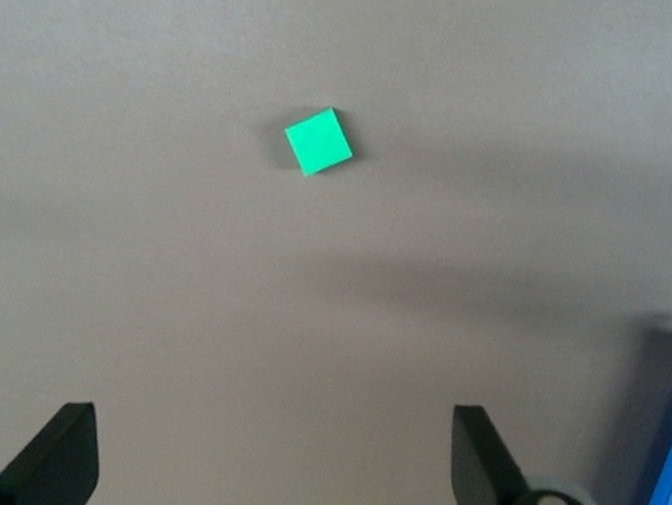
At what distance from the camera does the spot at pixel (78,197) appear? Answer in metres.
Around 0.451 metres.
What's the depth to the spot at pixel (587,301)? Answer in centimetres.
About 46.4 centimetres.
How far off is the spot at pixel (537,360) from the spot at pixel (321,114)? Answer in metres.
Close to 0.252 metres.
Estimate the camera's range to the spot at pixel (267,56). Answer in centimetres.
Somewhere near 42.0 centimetres.
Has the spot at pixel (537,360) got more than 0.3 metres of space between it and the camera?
Yes
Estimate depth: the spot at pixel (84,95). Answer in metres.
Estimated at 0.431 metres.
